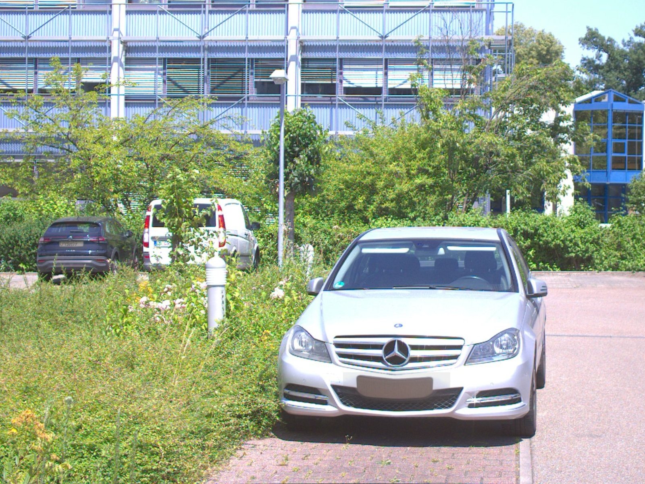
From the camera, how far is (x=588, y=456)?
888cm

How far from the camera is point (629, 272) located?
33143mm

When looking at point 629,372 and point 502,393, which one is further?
point 629,372

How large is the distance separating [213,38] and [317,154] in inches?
607

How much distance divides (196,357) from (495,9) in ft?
120

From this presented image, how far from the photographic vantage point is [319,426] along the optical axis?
31.6 ft

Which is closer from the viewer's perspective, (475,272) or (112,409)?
(112,409)

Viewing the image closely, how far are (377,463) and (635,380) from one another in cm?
520

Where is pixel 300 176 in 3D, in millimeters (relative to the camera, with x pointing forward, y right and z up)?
(31408, -510, 1492)

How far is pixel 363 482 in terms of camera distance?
8.07m

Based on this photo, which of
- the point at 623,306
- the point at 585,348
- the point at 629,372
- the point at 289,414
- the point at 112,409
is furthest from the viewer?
the point at 623,306

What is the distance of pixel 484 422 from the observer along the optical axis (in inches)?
351

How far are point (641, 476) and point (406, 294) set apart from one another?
241cm

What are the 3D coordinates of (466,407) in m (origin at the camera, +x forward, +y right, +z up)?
(8.95, 0.93, -1.07)

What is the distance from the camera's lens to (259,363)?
1060 cm

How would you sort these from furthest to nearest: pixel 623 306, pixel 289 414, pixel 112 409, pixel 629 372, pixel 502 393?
pixel 623 306, pixel 629 372, pixel 289 414, pixel 502 393, pixel 112 409

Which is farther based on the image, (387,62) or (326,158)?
(387,62)

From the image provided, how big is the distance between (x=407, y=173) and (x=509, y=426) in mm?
26191

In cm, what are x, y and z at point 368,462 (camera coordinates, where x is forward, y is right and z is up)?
(873, 29, -139)

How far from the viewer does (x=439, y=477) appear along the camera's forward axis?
8178 mm

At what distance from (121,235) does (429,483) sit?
76.7ft

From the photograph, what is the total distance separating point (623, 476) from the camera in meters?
8.20

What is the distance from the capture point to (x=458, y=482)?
808 cm
